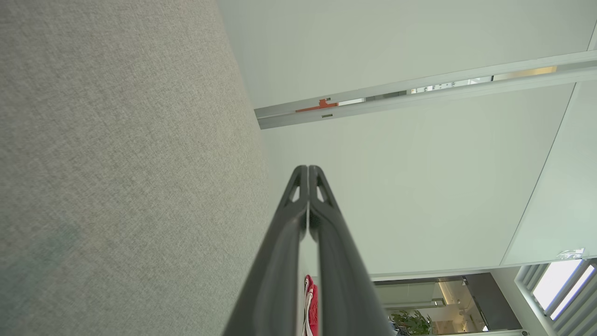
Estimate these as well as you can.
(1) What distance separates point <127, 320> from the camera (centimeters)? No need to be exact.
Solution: 15 centimeters.
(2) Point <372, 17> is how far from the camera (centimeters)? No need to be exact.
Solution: 59 centimeters.
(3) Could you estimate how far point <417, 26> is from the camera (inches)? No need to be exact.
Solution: 23 inches.
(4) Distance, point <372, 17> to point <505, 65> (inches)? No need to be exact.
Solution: 16 inches.
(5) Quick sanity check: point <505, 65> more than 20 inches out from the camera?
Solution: Yes.
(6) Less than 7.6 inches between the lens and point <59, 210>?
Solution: Yes.
